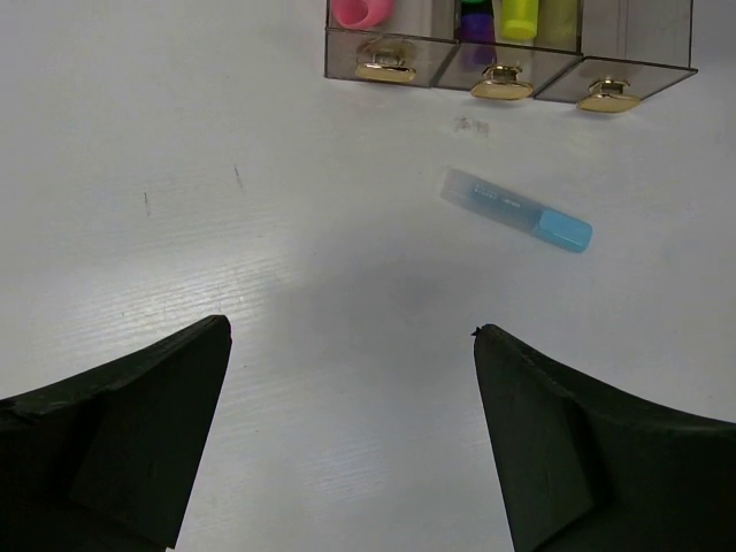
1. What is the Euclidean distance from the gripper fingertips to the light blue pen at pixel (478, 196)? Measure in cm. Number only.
20.9
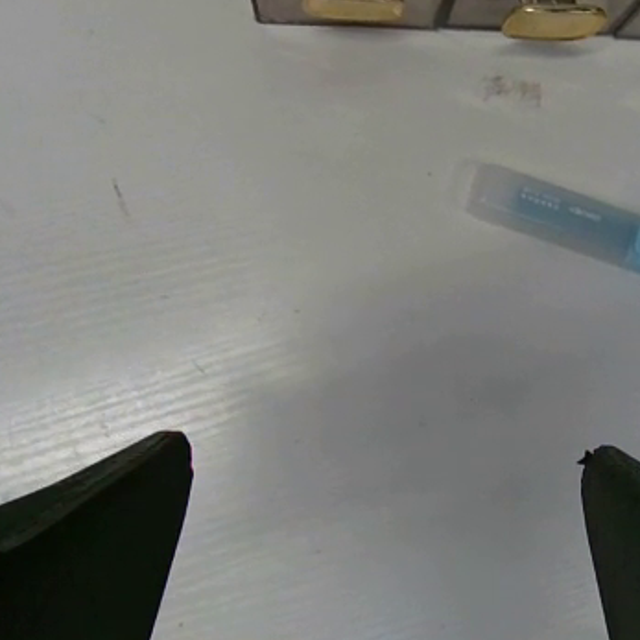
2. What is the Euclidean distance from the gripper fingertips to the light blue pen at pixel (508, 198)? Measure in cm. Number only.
19.1
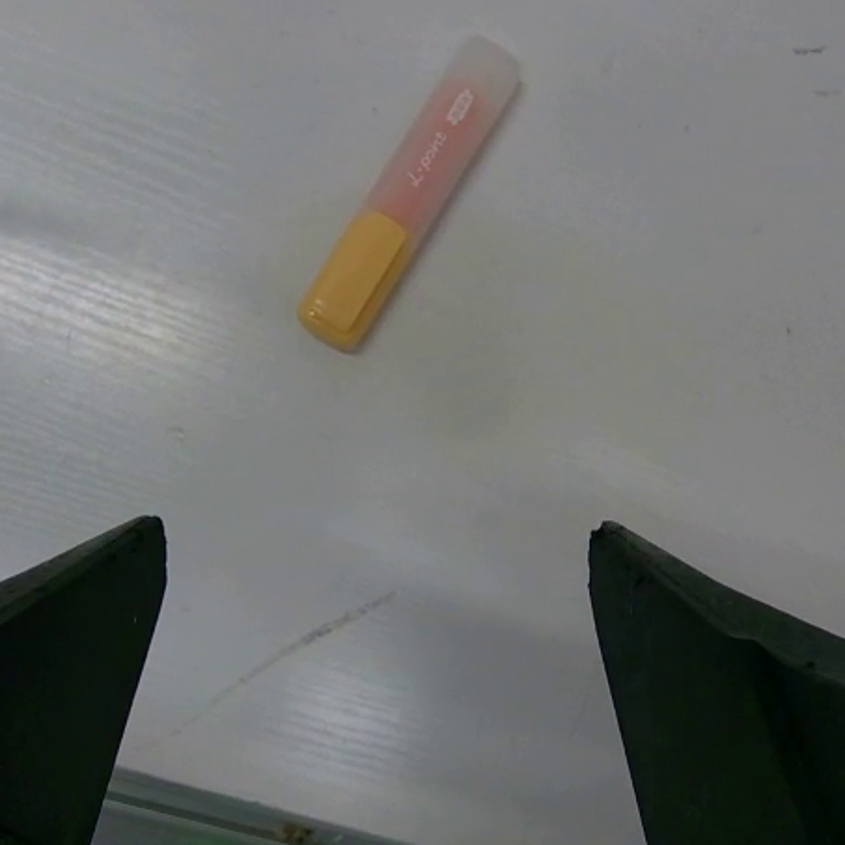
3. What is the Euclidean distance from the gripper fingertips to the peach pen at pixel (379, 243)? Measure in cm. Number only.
12.9
